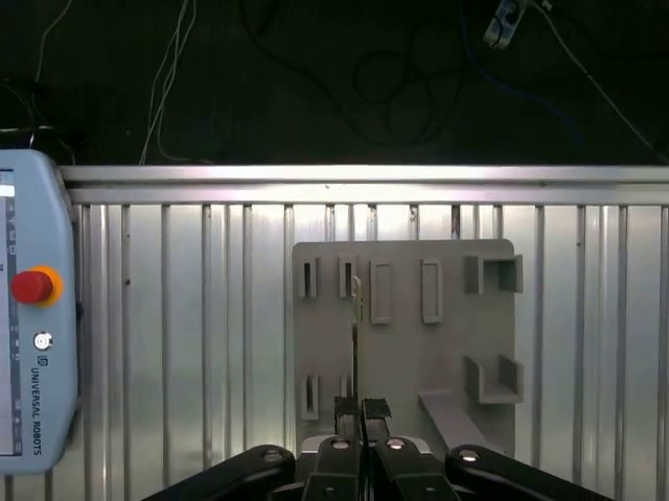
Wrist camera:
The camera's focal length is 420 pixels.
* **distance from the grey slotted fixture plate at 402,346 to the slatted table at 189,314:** 21 centimetres
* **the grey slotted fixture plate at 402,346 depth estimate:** 39 centimetres
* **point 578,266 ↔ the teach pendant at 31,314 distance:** 51 centimetres
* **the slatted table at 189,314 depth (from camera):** 40 centimetres
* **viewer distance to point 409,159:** 121 centimetres
